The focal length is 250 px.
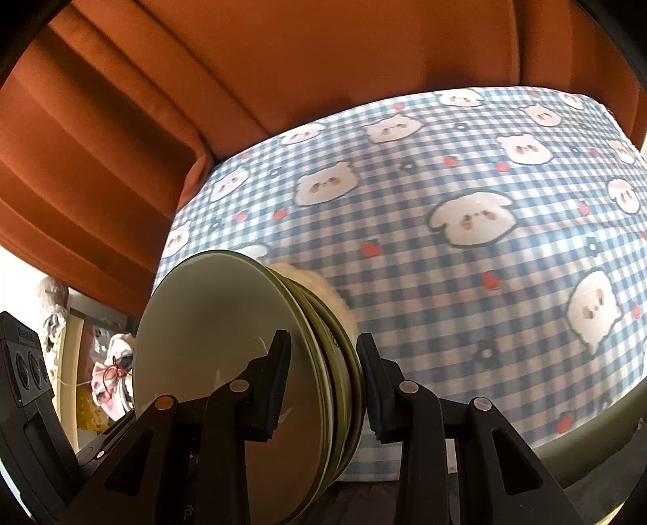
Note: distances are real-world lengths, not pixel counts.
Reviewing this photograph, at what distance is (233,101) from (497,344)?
55.5cm

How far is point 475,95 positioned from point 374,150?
0.916ft

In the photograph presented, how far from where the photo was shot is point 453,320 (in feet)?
0.696

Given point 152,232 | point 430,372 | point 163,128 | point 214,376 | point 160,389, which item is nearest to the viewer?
point 160,389

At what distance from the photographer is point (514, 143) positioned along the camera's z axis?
0.850ft

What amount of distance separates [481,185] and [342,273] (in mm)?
215

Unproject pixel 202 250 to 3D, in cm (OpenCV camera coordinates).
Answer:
(-20.6, -4.7, 39.7)

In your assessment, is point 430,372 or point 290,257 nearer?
point 430,372

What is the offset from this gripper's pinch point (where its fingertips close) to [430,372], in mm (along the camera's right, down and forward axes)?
(99, 51, 72)

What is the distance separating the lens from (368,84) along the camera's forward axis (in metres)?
0.371

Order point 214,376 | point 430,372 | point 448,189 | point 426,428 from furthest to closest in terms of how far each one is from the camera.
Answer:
point 448,189
point 430,372
point 214,376
point 426,428

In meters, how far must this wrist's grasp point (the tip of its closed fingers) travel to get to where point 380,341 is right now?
0.119

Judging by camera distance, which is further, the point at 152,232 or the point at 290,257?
the point at 152,232

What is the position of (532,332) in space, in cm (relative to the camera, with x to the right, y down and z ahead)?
(20.6, 5.4, 17.3)

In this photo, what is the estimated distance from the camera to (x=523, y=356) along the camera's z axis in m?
0.169

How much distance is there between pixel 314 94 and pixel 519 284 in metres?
0.466

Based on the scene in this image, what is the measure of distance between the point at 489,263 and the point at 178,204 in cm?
60.8

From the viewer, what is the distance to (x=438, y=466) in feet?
0.137

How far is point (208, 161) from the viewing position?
0.481 metres

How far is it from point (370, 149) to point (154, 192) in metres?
0.516

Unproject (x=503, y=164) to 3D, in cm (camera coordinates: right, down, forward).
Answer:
(25.6, -15.7, 25.4)

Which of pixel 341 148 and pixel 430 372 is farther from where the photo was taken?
pixel 341 148

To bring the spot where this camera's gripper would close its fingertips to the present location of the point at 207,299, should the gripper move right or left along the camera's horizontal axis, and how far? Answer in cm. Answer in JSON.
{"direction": "left", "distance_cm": 6.5}

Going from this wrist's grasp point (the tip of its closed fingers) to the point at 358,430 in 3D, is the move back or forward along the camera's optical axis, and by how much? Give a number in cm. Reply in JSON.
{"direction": "back", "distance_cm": 4.2}

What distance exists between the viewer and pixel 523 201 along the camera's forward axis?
0.737 ft

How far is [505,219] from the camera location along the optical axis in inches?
8.96

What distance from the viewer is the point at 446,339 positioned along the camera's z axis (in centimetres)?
20.8
